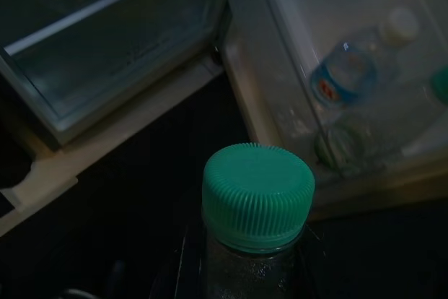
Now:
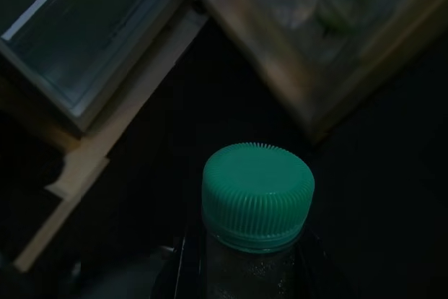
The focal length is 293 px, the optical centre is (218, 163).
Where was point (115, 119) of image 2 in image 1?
[99, 141]
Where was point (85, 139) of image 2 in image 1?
[61, 151]
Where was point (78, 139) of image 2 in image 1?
[54, 150]
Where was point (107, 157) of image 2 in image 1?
[76, 177]
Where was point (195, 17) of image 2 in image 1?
[210, 65]
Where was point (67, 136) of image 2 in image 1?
[43, 143]
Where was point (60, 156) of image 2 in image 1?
[29, 161]
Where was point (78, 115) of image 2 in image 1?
[62, 128]
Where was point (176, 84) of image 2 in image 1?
[171, 125]
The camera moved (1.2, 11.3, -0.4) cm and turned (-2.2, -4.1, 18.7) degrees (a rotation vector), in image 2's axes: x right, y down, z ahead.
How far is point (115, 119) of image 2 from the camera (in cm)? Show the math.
Match in image 1: (99, 141)
Lens distortion: small
With the camera's turn undone = (99, 141) rotated by (2.2, 4.1, -18.7) degrees = (120, 166)
Shift in y = 166 - 119 = 47 px
Pixels from centre = 166 - 163 = 3 px
Depth = (focal length × move down - pixels from centre × move ahead) / shift = (293 × 11.3 - 3 × (-0.4)) / 47 = (3310.9 - (-1.2)) / 47 = 3312.1 / 47 = 70.5 cm
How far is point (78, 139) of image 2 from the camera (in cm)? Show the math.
Match in image 1: (54, 150)
Lens distortion: small
With the camera's turn undone = (54, 150) rotated by (2.2, 4.1, -18.7) degrees = (83, 188)
Shift in y = 188 - 139 = 49 px
Pixels from centre = 188 - 163 = 25 px
Depth = (focal length × move down - pixels from centre × move ahead) / shift = (293 × 11.3 - 25 × (-0.4)) / 49 = (3310.9 - (-10)) / 49 = 3320.9 / 49 = 67.8 cm
